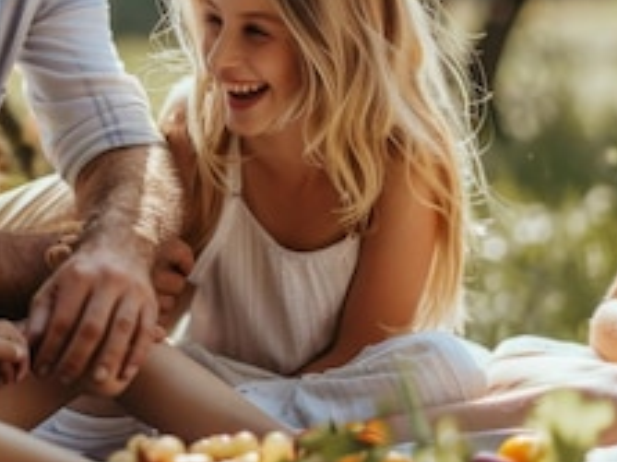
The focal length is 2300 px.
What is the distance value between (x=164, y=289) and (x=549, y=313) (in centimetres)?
140

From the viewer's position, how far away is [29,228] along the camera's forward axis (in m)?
5.19

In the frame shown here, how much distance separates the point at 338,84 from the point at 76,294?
804 millimetres

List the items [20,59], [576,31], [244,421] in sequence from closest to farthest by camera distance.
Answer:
[244,421]
[20,59]
[576,31]

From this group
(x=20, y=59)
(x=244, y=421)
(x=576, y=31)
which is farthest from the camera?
(x=576, y=31)

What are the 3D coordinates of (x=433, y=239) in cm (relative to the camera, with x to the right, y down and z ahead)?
(26, 2, 488)

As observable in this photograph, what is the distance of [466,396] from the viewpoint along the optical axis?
15.3ft

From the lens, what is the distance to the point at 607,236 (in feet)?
21.1

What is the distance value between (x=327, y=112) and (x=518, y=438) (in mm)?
1036

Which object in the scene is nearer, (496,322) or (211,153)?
(211,153)

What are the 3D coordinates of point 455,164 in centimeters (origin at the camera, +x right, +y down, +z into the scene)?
(31, -14, 488)

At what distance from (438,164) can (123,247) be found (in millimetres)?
747

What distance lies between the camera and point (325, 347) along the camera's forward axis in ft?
16.2

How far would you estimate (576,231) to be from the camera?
6.83m

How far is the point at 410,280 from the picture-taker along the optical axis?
4.83 metres

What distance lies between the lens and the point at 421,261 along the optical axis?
4.84m

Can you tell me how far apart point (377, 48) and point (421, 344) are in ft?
2.17

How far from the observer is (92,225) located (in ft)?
15.1

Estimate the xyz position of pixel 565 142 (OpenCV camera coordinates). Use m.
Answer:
(1.00, -0.35, 8.99)

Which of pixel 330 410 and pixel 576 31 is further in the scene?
pixel 576 31

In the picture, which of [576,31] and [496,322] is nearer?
[496,322]

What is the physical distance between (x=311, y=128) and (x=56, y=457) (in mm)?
1180

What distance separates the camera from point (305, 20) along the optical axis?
4.79 metres
